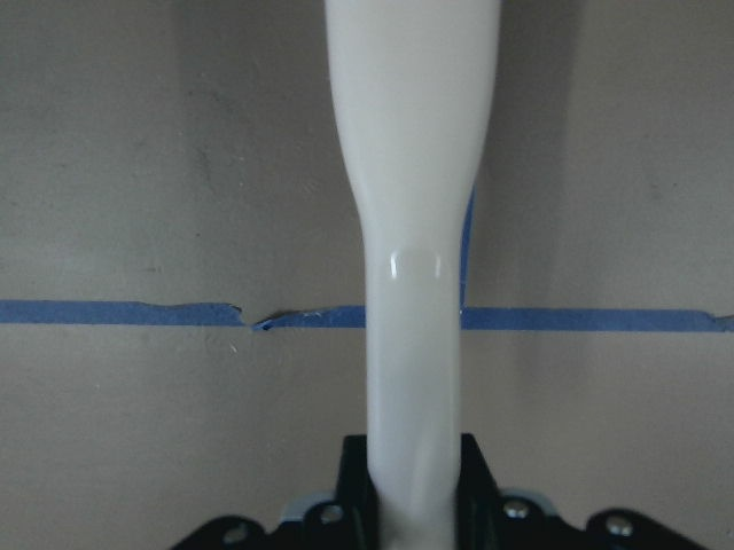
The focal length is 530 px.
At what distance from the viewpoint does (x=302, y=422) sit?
0.758 feet

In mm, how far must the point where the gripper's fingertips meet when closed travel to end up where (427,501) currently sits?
37

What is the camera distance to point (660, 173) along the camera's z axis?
19.5 centimetres

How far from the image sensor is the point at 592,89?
183mm

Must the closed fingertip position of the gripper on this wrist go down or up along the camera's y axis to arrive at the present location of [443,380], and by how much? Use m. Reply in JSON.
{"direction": "up", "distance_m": 0.035}

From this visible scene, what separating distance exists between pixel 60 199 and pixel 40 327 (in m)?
0.055

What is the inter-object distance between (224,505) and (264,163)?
0.530 feet

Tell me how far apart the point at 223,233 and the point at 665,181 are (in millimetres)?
166

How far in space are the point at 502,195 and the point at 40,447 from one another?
0.224 m

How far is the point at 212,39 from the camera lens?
0.175m

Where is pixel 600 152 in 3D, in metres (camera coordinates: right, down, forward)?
(0.082, -0.043, 0.191)

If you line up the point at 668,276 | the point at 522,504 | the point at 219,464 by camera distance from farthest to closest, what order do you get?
the point at 219,464 → the point at 668,276 → the point at 522,504

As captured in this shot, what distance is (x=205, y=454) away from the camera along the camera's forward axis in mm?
236

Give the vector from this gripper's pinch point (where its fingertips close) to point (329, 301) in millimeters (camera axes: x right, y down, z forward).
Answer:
(-28, -48, 51)

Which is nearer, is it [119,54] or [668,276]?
[119,54]

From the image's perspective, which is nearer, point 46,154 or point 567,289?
point 46,154

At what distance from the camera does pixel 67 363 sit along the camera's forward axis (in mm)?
217

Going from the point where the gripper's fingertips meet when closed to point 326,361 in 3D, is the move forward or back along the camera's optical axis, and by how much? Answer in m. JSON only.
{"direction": "forward", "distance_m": 0.061}

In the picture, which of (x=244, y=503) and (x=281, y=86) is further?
(x=244, y=503)

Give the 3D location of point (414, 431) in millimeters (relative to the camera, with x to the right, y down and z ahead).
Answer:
(9, 37, 122)

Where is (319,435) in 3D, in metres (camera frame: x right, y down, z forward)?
(-0.024, 0.073, 0.234)

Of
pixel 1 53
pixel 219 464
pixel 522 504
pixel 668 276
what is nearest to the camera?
pixel 522 504

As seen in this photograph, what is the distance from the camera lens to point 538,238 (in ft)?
0.665

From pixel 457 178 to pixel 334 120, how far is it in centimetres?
7.8

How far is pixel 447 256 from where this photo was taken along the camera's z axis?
0.123 metres

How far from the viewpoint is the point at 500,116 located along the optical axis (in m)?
0.185

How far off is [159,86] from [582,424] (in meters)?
0.218
